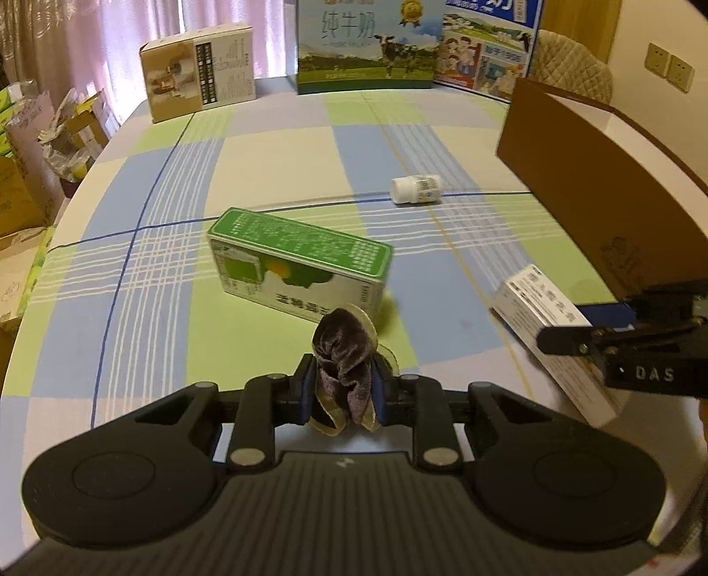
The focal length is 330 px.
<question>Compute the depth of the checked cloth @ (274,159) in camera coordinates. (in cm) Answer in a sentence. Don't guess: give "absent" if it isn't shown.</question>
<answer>From the viewpoint of this photo, the checked cloth @ (274,159) is 35.4 cm away.</answer>
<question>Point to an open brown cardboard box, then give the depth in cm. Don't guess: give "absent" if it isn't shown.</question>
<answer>(597,186), 24.2 cm</answer>
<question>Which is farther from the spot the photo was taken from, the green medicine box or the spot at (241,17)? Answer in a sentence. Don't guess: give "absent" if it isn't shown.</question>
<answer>Out of the green medicine box and the spot at (241,17), the one further from the camera is the spot at (241,17).</answer>
